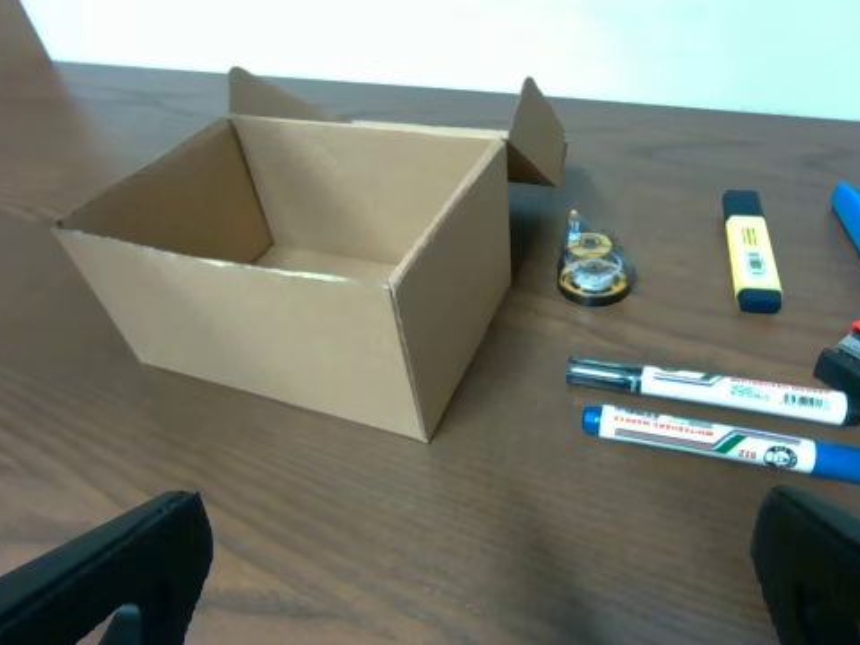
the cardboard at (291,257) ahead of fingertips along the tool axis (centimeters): 33.0
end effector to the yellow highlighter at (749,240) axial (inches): 11.3
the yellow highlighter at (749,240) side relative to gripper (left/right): right
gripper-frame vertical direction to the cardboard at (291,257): down
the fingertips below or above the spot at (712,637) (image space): above
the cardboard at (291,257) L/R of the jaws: left
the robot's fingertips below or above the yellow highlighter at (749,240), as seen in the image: below
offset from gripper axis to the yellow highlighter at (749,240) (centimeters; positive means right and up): [17.3, -3.6]
